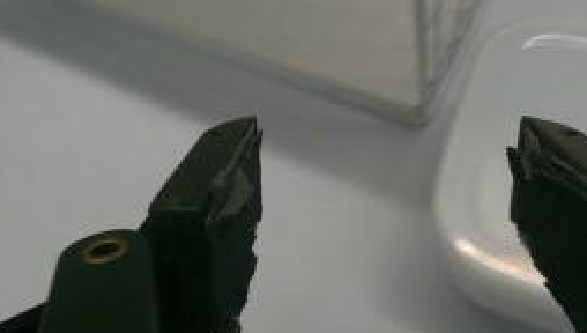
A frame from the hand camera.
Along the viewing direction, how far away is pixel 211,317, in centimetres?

7.5

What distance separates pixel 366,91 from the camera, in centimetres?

25.9

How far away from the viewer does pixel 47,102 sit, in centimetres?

32.8

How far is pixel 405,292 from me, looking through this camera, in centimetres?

22.3

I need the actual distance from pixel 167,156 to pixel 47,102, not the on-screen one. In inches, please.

3.9

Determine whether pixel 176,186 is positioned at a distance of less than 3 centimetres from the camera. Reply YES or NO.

NO.

